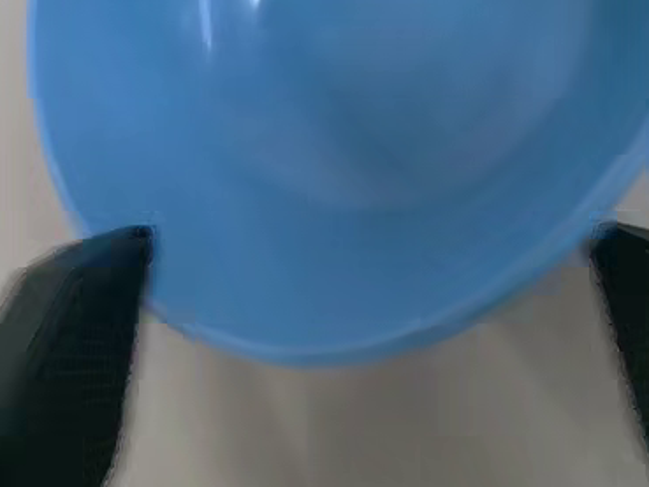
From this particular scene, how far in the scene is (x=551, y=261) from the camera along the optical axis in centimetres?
8.5

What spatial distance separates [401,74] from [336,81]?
0.59 inches

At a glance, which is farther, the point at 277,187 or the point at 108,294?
the point at 277,187

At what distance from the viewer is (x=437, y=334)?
0.089 metres

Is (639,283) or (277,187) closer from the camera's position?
(639,283)

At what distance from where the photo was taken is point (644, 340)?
0.087m

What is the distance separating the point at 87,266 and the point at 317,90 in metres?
0.085

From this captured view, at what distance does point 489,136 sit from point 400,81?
0.074 ft

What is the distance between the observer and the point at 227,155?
152mm

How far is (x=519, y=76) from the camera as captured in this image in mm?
134

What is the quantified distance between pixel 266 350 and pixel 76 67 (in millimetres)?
75

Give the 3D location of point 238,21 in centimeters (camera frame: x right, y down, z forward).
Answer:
(-2.0, -5.1, 15.6)

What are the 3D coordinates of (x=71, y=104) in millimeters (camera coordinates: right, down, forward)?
(-51, -28, 136)

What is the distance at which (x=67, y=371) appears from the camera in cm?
7.1

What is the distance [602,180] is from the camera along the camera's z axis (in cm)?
8.3

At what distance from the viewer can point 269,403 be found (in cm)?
17.4

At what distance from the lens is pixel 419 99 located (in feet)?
0.469

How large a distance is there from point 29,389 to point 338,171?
93 millimetres

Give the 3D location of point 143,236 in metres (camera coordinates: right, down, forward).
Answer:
(-0.027, -0.001, 0.101)

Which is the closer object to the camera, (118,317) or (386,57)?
(118,317)

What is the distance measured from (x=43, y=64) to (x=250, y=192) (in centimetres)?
4.9
